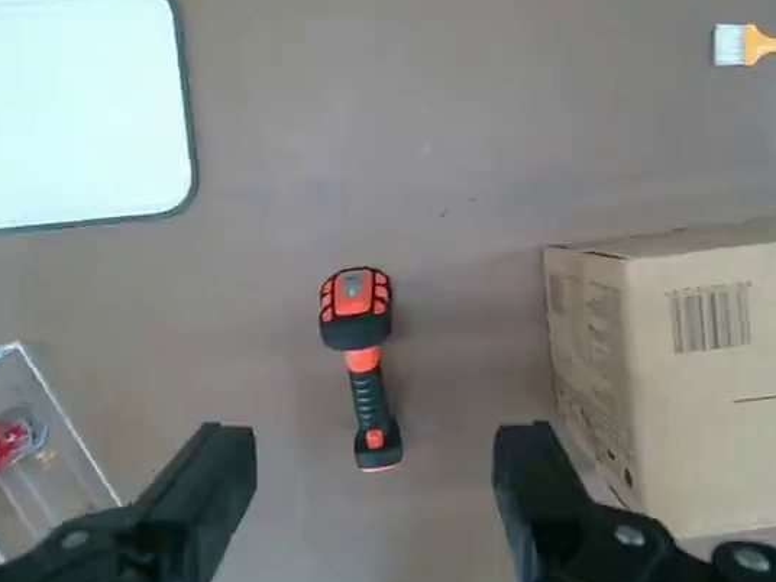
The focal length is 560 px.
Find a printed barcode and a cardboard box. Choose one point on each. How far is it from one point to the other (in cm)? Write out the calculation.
Printed barcode: pixel (708, 319), depth ≈ 37.8 cm
Cardboard box: pixel (727, 352), depth ≈ 37.9 cm
Gap across the image ≈ 2.7 cm
Depth gap = 37.9 - 37.8 = 0.1 cm
Distance = sqrt(gap across the image^2 + depth gap^2) = sqrt(2.7^2 + 0.1^2) = 2.7 cm
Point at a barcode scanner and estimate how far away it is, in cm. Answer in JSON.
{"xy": [358, 362], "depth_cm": 53.9}
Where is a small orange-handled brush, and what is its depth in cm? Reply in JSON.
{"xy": [773, 45], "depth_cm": 59.9}
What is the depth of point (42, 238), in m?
0.60
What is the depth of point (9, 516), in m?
0.61
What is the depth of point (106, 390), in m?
0.61
